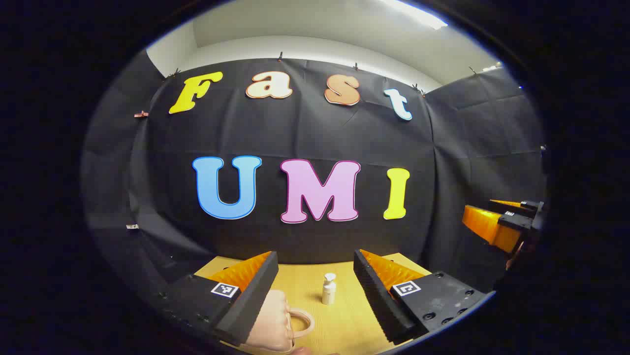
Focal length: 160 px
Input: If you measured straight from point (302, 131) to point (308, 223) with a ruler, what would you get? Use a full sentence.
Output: The distance of point (302, 131) from point (308, 223) is about 50.1 centimeters.
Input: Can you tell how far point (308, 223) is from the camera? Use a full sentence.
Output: The depth of point (308, 223) is 72.0 centimeters.
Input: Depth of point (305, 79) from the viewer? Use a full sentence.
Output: Point (305, 79) sits 75.7 centimeters from the camera.
